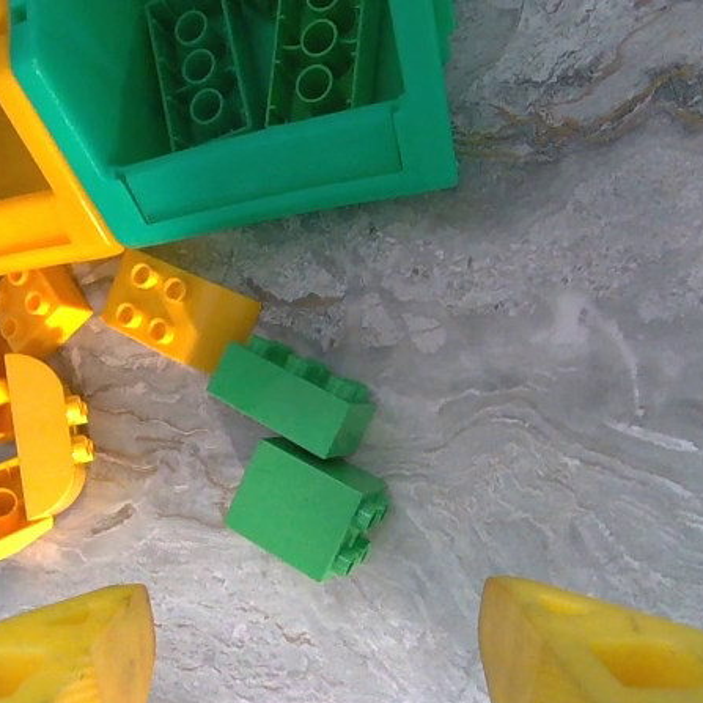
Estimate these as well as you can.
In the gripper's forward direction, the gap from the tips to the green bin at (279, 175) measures 131 mm.
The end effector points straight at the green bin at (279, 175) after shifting 10 mm to the left and 48 mm up.
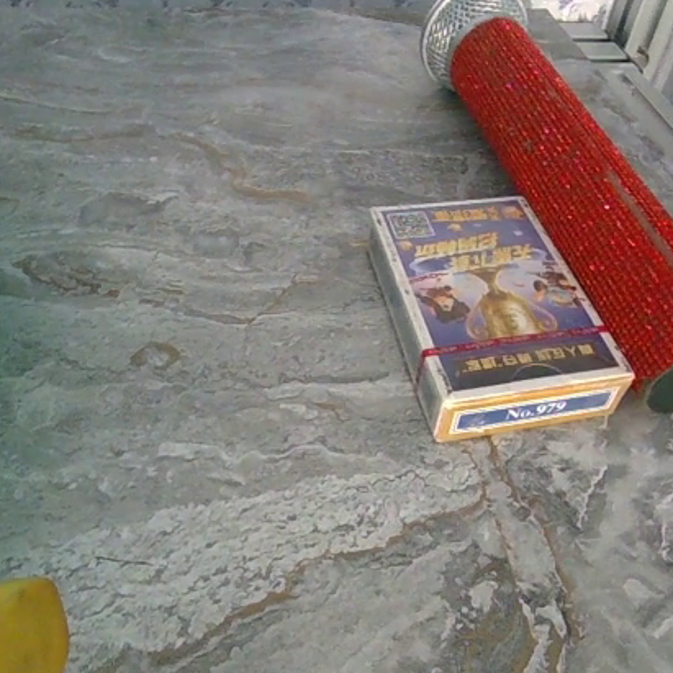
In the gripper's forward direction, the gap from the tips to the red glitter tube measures 145 mm.
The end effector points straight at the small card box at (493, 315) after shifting 37 mm to the right and 1 mm up.
